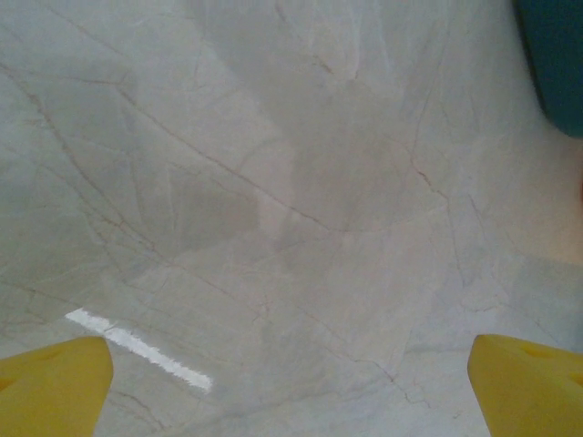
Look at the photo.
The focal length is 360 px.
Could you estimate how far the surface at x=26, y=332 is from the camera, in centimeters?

10.3 centimeters.

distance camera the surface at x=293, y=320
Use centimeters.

Around 15.0 centimeters.

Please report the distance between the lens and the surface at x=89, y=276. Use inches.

About 4.2 inches.

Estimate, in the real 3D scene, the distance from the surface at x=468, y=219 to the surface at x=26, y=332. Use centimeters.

About 19.6 centimeters apart.

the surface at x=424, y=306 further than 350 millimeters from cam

No

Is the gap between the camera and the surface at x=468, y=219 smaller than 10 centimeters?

No

